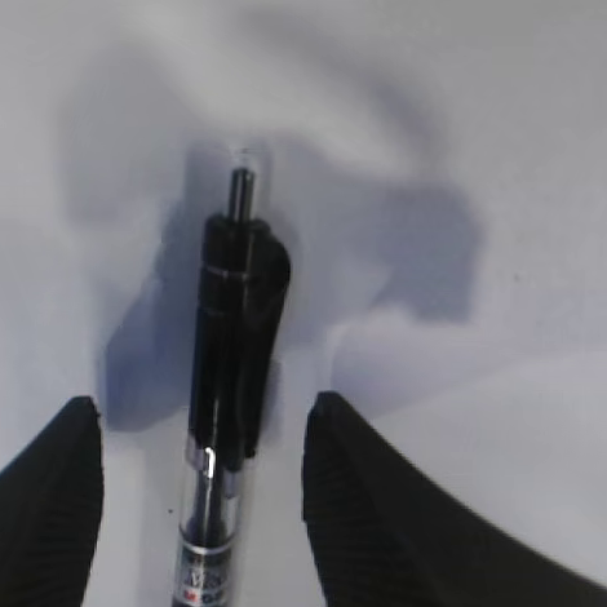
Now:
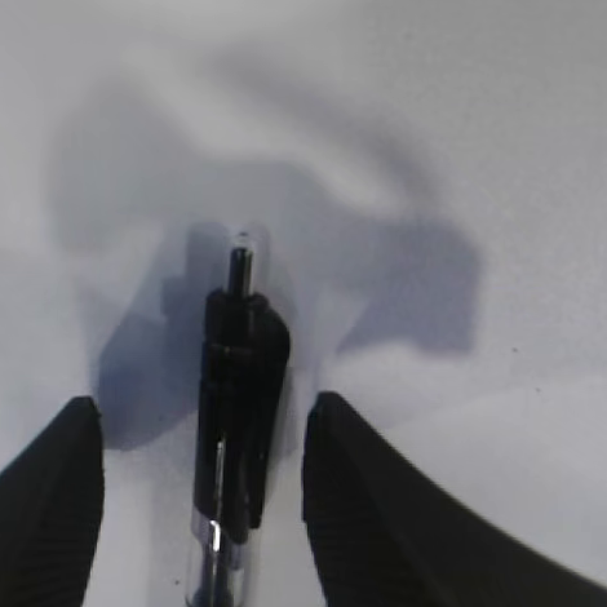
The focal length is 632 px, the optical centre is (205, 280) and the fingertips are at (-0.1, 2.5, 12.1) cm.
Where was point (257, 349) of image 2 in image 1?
[256, 273]
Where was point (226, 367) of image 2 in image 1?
[224, 293]
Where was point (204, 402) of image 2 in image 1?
[201, 327]
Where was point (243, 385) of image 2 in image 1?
[241, 310]
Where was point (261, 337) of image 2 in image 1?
[260, 261]
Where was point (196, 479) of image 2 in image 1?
[192, 405]
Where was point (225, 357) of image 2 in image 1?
[223, 281]
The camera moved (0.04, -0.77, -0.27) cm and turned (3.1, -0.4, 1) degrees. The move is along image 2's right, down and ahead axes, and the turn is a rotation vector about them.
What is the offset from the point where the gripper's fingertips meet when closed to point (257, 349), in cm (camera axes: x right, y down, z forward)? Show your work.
Same point in image 1: (256, 273)
Lens distortion: small
With the camera's turn undone = (256, 273) rotated by (-3.1, 0.4, -1) degrees = (261, 306)
Shift in y = 306 - 349 = -43 px
Pixels from centre = 306 - 280 = 26 px
Depth = (focal length × move down - pixels from centre × move ahead) / shift = (632 × (-0.77) - 26 × (-0.27)) / (-43) = (-486.64 - (-7.02)) / (-43) = -479.62 / (-43) = 11.2 cm
Right of the camera = (x - centre x) × depth / focal length = (257 - 205) × 11.2 / 632 = 0.9 cm
Down from the camera = (y - centre y) × depth / focal length = (349 - 280) × 11.2 / 632 = 1.2 cm
From the fingertips = (right, down, depth) - fingertips = (0.9, 1.2, 11.2) - (-0.1, 2.5, 12.1) = (1.0, -1.3, -0.9) cm
Between the fingers? maybe
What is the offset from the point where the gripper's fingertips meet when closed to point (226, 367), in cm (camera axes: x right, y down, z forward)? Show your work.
Same point in image 1: (224, 293)
Lens distortion: small
With the camera's turn undone = (224, 293) rotated by (-3.1, 0.4, -1) degrees = (229, 327)
Shift in y = 327 - 367 = -40 px
Pixels from centre = 327 - 280 = 47 px
Depth = (focal length × move down - pixels from centre × move ahead) / shift = (632 × (-0.77) - 47 × (-0.27)) / (-40) = (-486.64 - (-12.69)) / (-40) = -473.95 / (-40) = 11.8 cm
Right of the camera = (x - centre x) × depth / focal length = (226 - 205) × 11.8 / 632 = 0.4 cm
Down from the camera = (y - centre y) × depth / focal length = (367 - 280) × 11.8 / 632 = 1.6 cm
From the fingertips = (right, down, depth) - fingertips = (0.4, 1.6, 11.8) - (-0.1, 2.5, 12.1) = (0.5, -0.9, -0.3) cm
Between the fingers? yes
